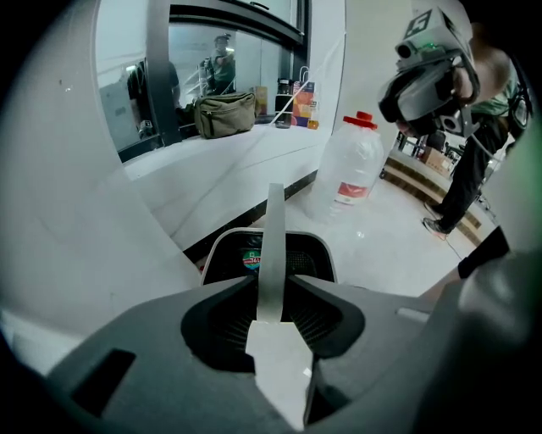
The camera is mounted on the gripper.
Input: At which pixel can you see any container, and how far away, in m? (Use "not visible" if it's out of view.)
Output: column 289, row 258, 0.342 m
